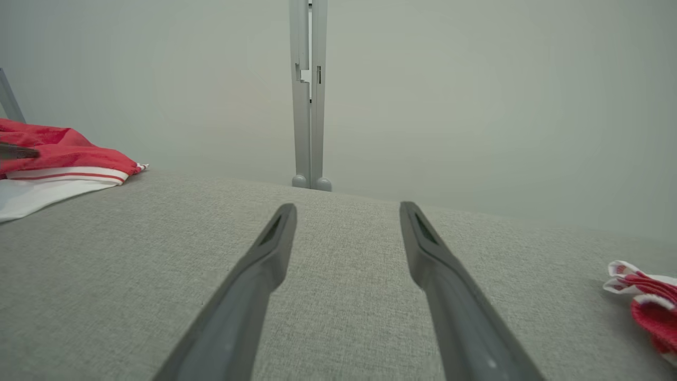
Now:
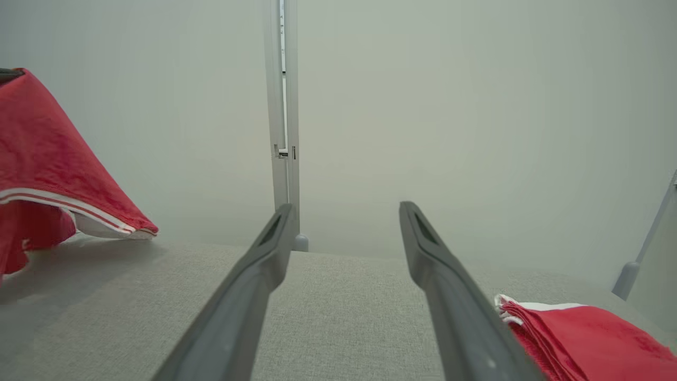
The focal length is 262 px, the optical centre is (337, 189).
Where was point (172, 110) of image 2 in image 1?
[176, 20]
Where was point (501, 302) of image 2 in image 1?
[621, 273]
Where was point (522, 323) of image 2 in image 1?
[671, 305]
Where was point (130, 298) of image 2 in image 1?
[101, 229]
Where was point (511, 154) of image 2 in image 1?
[603, 87]
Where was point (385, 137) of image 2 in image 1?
[438, 56]
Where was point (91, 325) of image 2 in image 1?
[45, 259]
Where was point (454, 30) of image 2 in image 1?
out of view
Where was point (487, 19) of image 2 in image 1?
out of view
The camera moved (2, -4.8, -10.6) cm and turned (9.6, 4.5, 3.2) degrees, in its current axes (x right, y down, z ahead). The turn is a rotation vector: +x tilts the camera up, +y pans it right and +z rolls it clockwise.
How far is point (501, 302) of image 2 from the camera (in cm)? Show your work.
Match in image 1: (621, 273)
Lens distortion: too large to triangulate
Estimated depth ≈ 31.0 cm
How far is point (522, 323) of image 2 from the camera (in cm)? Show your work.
Match in image 1: (671, 305)
Lens distortion: too large to triangulate
Estimated depth ≈ 26.4 cm
